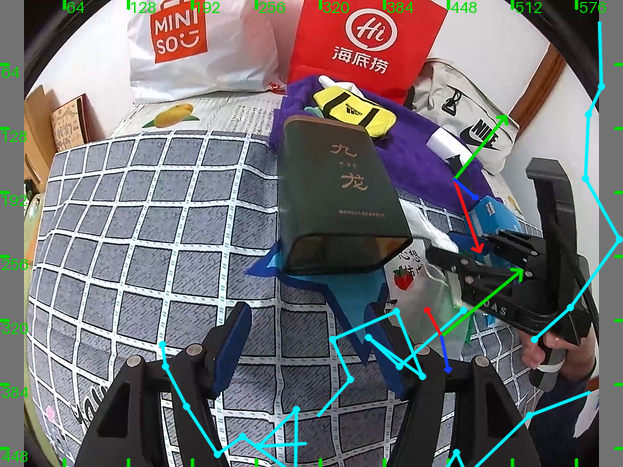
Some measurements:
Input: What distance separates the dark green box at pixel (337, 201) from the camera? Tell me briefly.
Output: 12.6cm.
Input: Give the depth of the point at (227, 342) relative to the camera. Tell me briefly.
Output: Roughly 8.0cm from the viewpoint.
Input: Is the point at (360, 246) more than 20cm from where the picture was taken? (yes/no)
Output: No
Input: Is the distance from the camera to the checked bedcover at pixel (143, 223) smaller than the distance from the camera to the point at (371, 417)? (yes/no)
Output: No
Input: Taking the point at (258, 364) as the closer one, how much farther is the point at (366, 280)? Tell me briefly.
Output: 5.1cm, approximately.
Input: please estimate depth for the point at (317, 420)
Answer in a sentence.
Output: The camera is 11.6cm from the point at (317, 420).
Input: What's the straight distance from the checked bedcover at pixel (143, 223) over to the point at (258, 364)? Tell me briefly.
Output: About 14.9cm apart.
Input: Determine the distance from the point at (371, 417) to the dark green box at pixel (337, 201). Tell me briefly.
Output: Looks like 15.4cm.
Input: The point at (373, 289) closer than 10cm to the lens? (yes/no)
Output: No
